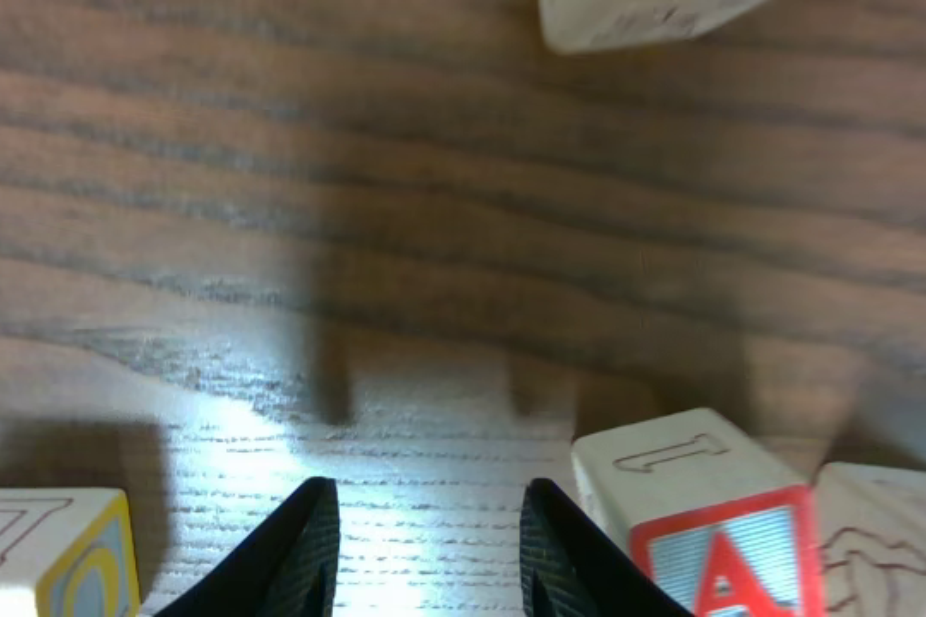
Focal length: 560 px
left/right shift for the yellow-edged cube at x=9, y=551: Left 6.7 cm.
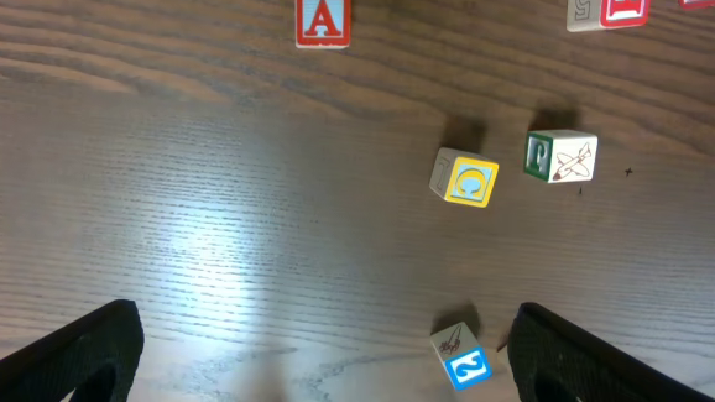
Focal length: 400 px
left/right shift for the cube at x=323, y=20: Right 0.1 cm.
